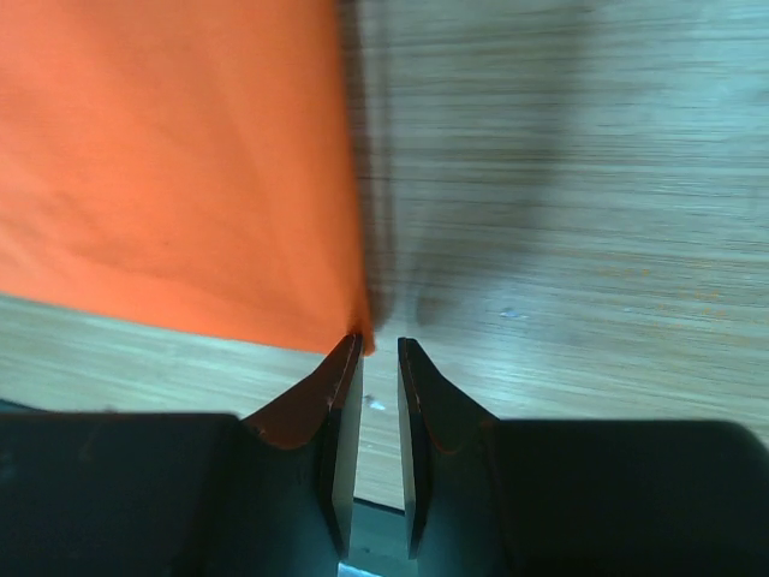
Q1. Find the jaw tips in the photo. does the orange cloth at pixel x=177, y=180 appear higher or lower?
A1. higher

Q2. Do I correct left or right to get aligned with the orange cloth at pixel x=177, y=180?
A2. left

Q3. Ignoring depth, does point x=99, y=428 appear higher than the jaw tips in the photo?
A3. no

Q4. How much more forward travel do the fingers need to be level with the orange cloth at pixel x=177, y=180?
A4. 2.9 cm

